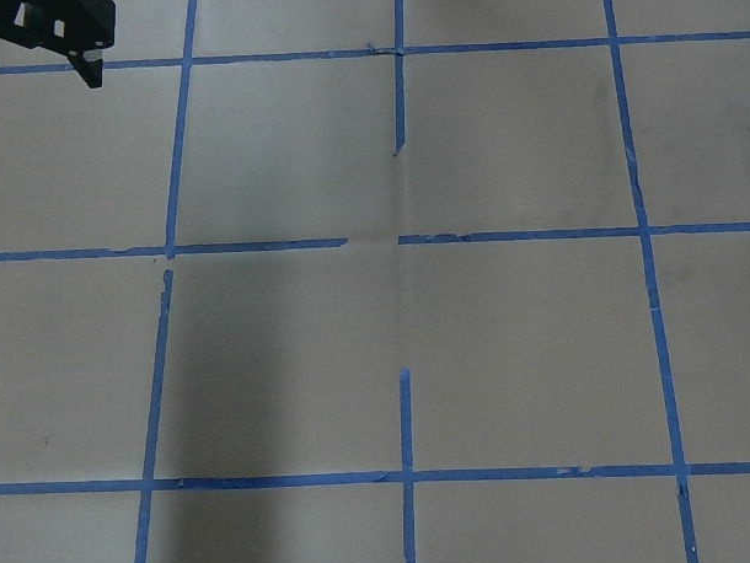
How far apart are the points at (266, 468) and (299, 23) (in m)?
0.511
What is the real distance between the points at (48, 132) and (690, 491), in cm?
76.1
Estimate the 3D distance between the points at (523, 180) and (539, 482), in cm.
31.2
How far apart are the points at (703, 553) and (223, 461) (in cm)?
43.6
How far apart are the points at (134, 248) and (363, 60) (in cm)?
33.1
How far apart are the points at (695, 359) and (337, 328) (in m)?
0.344
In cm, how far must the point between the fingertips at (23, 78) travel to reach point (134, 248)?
37.5
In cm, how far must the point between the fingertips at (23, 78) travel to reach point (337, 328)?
40.0
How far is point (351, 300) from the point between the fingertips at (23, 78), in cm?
40.5
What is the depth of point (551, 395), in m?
0.806
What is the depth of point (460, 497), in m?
0.775
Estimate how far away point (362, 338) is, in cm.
84.2
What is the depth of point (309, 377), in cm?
82.7
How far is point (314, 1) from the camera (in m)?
1.021
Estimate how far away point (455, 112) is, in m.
0.946
